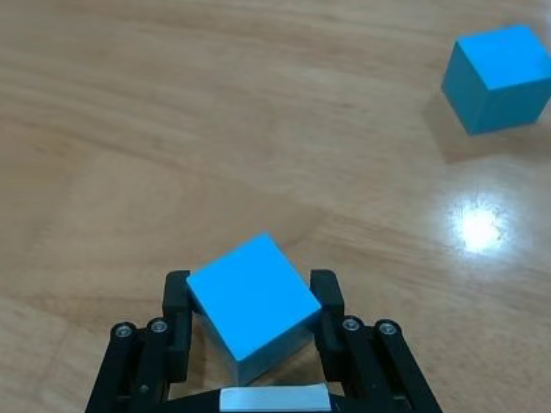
Q1. Would you mind estimating how wide the light blue block is?
A: 6 millimeters
B: 17 millimeters
C: 10 millimeters
D: 30 millimeters
A1. D

Q2. Which one is more in the foreground, the light blue block or the table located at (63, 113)?
A: the light blue block
B: the table
A2. A

